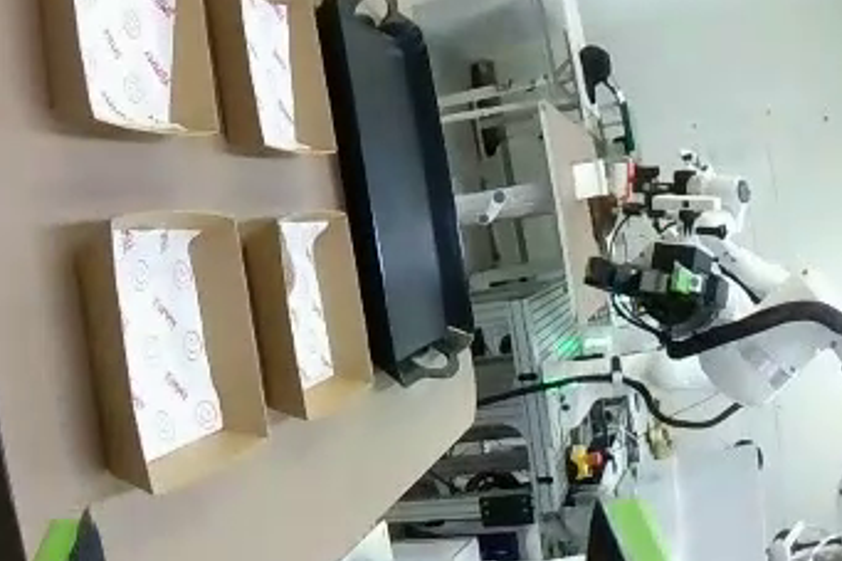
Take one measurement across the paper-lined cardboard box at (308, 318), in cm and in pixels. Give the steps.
Actual span ≈ 15.0 cm
Edges: (292, 215), (324, 413)
Span in the image = √((324 − 292)² + (413 − 215)²) = 201 px
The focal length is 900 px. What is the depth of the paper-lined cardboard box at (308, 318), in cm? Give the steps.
Depth = focal length × actual span / span in the image = 900 × 15.0 / 201 = 67.2 cm
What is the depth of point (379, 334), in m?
0.80
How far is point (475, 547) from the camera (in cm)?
241.5
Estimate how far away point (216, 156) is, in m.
0.60
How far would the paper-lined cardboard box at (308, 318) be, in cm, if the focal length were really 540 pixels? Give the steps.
Depth = focal length × actual span / span in the image = 540 × 15.0 / 201 = 40.3 cm
